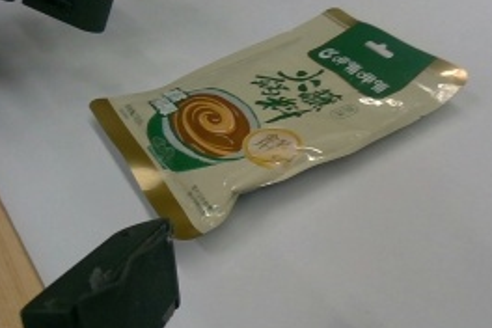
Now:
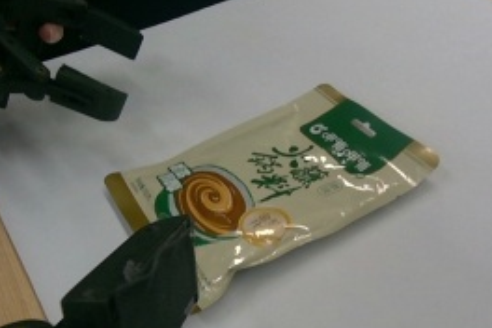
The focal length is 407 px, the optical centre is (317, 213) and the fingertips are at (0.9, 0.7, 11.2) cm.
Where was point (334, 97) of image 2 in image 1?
[344, 21]
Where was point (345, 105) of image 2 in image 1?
[358, 28]
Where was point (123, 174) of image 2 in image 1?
[111, 100]
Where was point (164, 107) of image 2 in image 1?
[159, 34]
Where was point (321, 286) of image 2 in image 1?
[337, 212]
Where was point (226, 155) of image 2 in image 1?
[227, 78]
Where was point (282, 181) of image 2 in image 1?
[290, 104]
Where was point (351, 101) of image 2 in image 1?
[364, 24]
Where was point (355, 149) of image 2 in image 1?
[371, 71]
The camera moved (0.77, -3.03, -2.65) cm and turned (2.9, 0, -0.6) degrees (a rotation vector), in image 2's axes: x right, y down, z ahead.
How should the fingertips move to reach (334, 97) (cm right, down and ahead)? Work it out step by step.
In image 1: (344, 21)
Lens distortion: small
With the camera's turn undone = (344, 21) rotated by (-2.9, 0, 0.6) degrees = (345, 46)
Disparity in y = 46 − 97 = -51 px
Pixels from centre = 46 − 213 = -167 px
Depth = (focal length × move down − pixels from centre × move ahead) ÷ disparity = (407 × (-3.03) − (-167) × (-2.65)) ÷ (-51) = (-1233.21 − 442.55) ÷ (-51) = -1675.76 ÷ (-51) = 32.9 cm
Right of the camera = (x − centre x) × depth ÷ focal length = (334 − 317) × 32.9 ÷ 407 = 1.4 cm
Down from the camera = (y − centre y) × depth ÷ focal length = (97 − 213) × 32.9 ÷ 407 = -9.4 cm
From the fingertips = (right, down, depth) − fingertips = (1.4, -9.4, 32.9) − (0.9, 0.7, 11.2) = (0.5, -10.1, 21.7) cm
Is that point where the fingertips would close? no
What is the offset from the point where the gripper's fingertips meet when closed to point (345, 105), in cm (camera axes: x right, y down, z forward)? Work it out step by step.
In image 1: (358, 28)
Lens distortion: small
With the camera's turn undone = (358, 28) rotated by (-2.9, 0, 0.6) degrees = (359, 53)
Disparity in y = 53 − 105 = -52 px
Pixels from centre = 53 − 213 = -160 px
Depth = (focal length × move down − pixels from centre × move ahead) ÷ disparity = (407 × (-3.03) − (-160) × (-2.65)) ÷ (-52) = (-1233.21 − 424) ÷ (-52) = -1657.21 ÷ (-52) = 31.9 cm
Right of the camera = (x − centre x) × depth ÷ focal length = (345 − 317) × 31.9 ÷ 407 = 2.2 cm
Down from the camera = (y − centre y) × depth ÷ focal length = (105 − 213) × 31.9 ÷ 407 = -8.5 cm
From the fingertips = (right, down, depth) − fingertips = (2.2, -8.5, 31.9) − (0.9, 0.7, 11.2) = (1.3, -9.2, 20.7) cm
Is that point where the fingertips would close? no
